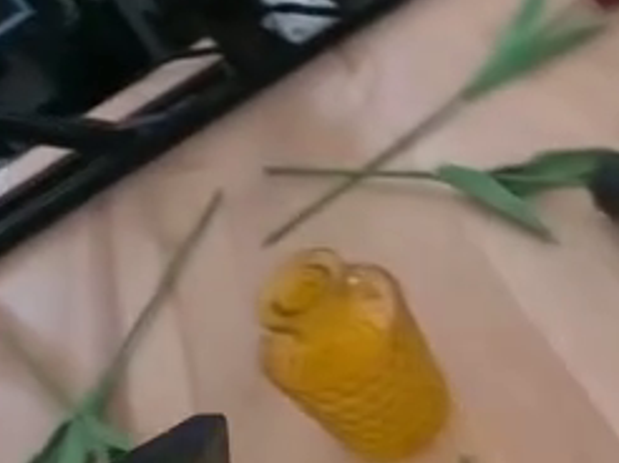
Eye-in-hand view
- For my lab report, what is the width of the yellow ribbed vase at (351,363)?
- 6.6cm
- Please estimate the real-world length of the yellow ribbed vase at (351,363), taking its longest visible dimension.
- 10.7cm
- Checking: how far is the green leaf at (474,179) from my camera right now?
- 49.6cm
- The stem at (451,109) and the green leaf at (474,179): distance?
- 9.7cm
- How far away from the viewer does the yellow ribbed vase at (351,363) sit?
- 34.4cm
